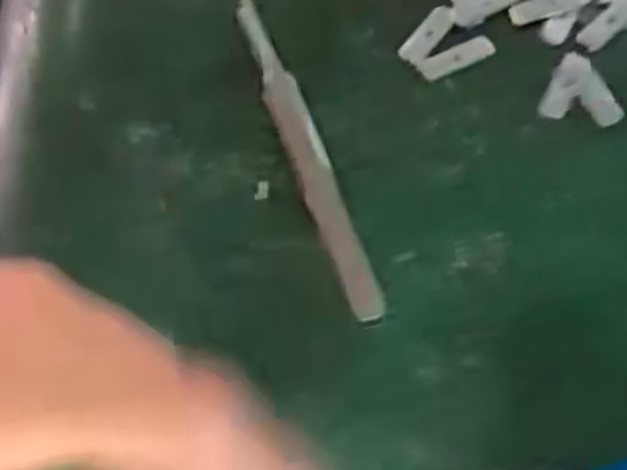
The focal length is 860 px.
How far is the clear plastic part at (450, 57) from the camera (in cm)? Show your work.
Opposite edges: (431, 10), (488, 58)
Real span ≈ 2.5 cm
Apparent span = √((488 - 431)² + (58 - 10)²) = 75 px
Distance from the camera = focal length × real span / apparent span = 860 × 2.5 / 75 = 28.7 cm
